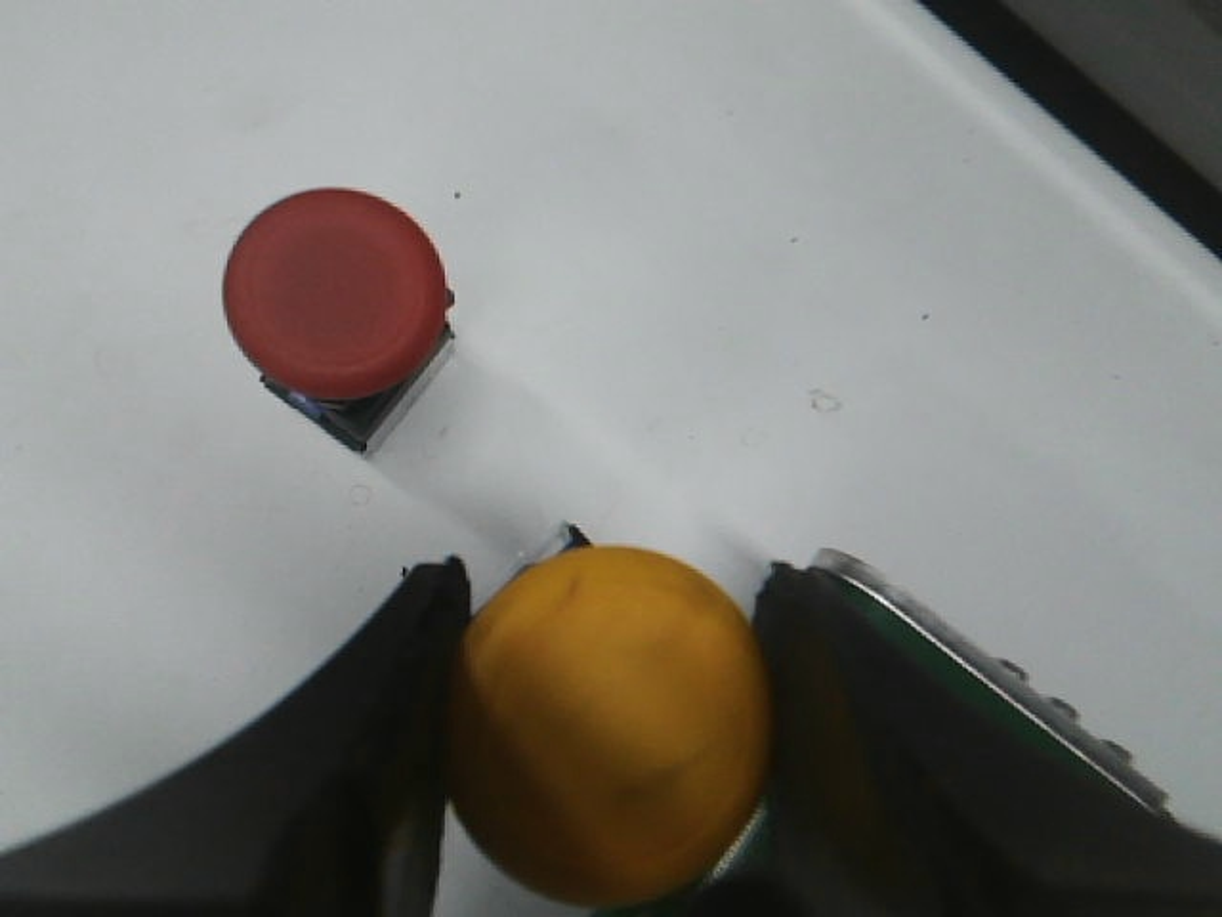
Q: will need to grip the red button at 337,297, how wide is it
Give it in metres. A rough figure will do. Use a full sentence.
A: From the image, the width of the red button at 337,297 is estimated at 0.04 metres.
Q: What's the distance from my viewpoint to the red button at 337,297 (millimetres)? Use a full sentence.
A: The red button at 337,297 lies at roughly 166 millimetres from the camera.
